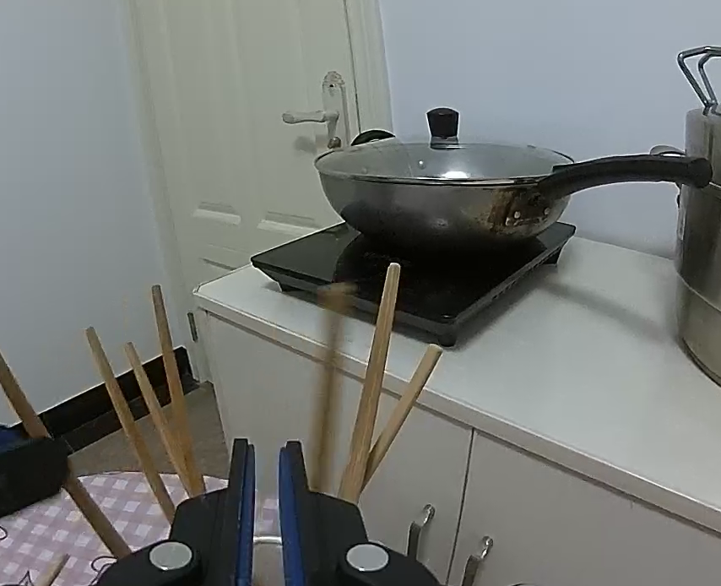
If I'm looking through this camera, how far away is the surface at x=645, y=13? ~57.4 centimetres
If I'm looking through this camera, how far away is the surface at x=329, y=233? ~68.3 centimetres
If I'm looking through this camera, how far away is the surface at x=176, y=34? ~126.1 centimetres
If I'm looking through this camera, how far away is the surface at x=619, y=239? ~73.9 centimetres
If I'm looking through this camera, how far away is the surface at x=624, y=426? ~35.9 centimetres
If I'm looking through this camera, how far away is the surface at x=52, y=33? ~124.4 centimetres
